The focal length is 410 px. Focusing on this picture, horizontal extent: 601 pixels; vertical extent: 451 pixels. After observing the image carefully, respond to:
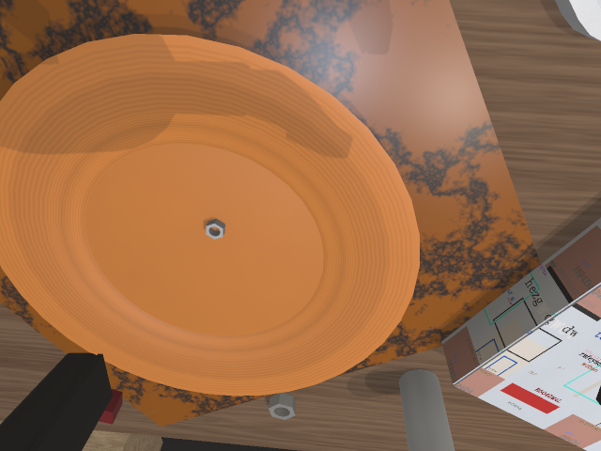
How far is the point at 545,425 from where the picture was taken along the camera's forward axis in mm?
262

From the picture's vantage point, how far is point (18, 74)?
7.65 inches

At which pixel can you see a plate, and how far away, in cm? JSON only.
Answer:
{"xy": [149, 192], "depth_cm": 22.1}

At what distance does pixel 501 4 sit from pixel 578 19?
1.12 inches

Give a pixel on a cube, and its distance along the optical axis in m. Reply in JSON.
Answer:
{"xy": [113, 408], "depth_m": 0.326}

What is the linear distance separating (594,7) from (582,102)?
45 millimetres

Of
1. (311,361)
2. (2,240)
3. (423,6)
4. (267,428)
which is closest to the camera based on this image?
(423,6)

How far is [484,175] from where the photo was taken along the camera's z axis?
20.4cm

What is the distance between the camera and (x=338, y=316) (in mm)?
254

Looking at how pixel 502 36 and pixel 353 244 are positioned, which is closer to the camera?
pixel 502 36

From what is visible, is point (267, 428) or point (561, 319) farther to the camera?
point (267, 428)

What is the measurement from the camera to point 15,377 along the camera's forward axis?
34.2 centimetres

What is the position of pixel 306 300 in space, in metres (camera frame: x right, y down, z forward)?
(0.004, 0.047, 0.257)

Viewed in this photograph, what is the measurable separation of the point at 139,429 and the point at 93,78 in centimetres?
32.3

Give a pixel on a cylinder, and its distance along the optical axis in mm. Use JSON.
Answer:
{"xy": [424, 412], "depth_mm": 267}

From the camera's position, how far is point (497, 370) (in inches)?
9.29

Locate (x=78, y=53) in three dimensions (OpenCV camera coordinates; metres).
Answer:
(-0.093, -0.072, 0.171)

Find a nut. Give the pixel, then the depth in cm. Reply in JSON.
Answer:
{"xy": [213, 232], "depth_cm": 23.0}

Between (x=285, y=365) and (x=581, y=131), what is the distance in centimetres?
22.0

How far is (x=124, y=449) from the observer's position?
1.458 meters

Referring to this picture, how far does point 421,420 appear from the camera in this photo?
0.864 feet
